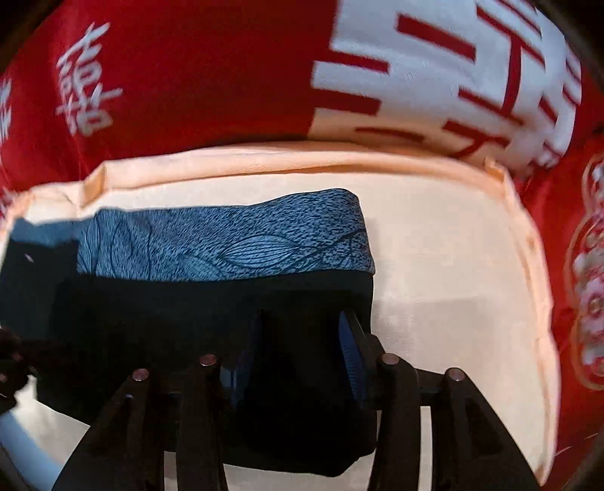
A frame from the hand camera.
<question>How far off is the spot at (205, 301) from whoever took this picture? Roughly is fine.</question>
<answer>Maybe 0.14m.</answer>
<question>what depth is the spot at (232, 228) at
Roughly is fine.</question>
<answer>Somewhere near 0.15m.</answer>
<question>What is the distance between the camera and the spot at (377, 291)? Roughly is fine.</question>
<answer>Its depth is about 0.17m.</answer>
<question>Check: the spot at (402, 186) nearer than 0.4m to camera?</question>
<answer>yes</answer>
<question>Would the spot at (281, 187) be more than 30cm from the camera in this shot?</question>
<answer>no</answer>
